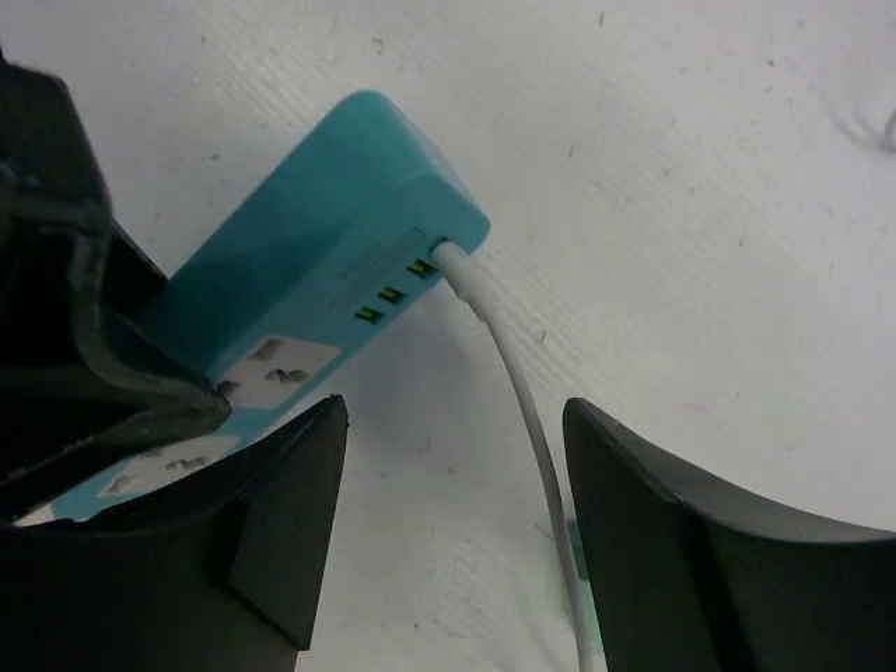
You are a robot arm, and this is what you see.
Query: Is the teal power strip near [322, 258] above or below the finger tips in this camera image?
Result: The teal power strip near [322, 258] appears above the finger tips in the camera image.
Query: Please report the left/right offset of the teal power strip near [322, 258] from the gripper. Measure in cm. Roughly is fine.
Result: Approximately 3 centimetres left.
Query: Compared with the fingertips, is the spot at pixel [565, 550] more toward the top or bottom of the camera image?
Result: The spot at pixel [565, 550] is closer to the bottom edge than the fingertips.
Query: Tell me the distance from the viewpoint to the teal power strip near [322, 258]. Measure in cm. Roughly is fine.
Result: 13 centimetres, roughly.
